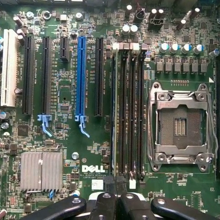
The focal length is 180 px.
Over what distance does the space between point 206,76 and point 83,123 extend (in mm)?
158

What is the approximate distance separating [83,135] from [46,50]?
106mm

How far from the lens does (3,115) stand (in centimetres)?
20.0

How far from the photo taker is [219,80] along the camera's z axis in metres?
0.22

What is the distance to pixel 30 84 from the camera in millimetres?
206

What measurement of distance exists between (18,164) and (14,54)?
0.13 metres

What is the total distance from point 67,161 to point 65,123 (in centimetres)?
4.5

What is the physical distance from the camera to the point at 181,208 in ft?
0.27

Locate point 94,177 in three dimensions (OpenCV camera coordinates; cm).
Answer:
(-1.9, 7.9, 20.9)

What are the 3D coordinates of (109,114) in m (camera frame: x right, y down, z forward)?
(-0.001, 0.005, 0.214)

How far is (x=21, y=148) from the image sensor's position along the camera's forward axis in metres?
0.21

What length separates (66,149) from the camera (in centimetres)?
20.9

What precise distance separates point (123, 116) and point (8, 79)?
0.446 ft

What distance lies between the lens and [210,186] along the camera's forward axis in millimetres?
213

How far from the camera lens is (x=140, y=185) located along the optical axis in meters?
0.20

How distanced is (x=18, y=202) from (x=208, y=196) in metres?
0.22

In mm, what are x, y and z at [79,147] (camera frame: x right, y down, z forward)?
(-36, 44, 210)

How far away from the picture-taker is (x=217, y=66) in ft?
0.72
